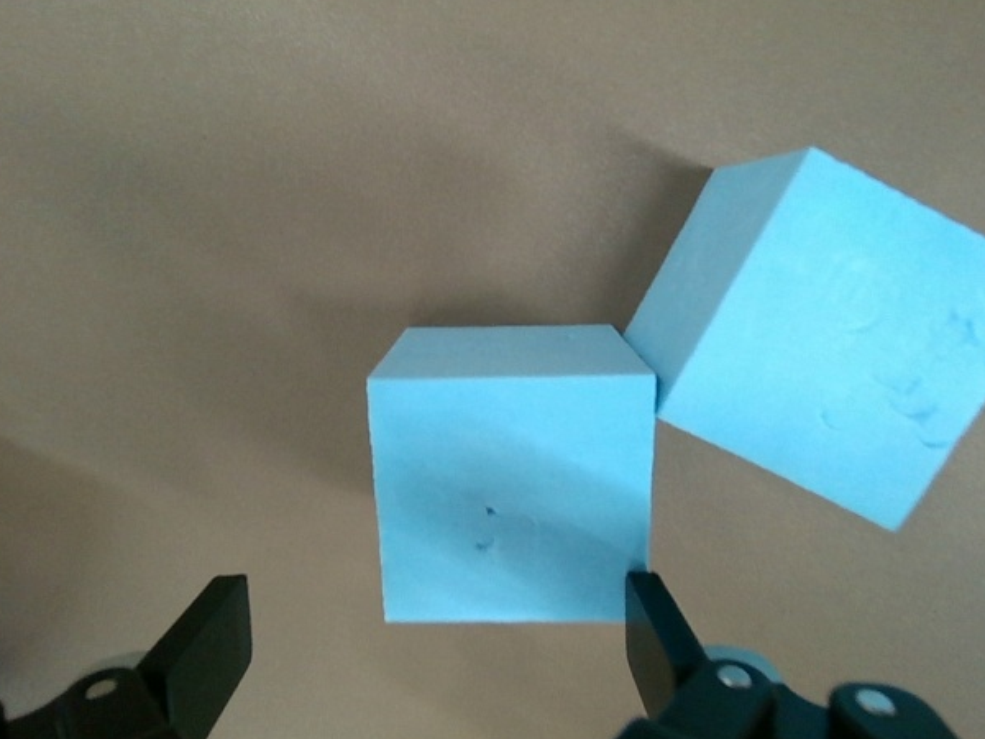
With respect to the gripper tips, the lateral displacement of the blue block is 0.018 metres right.
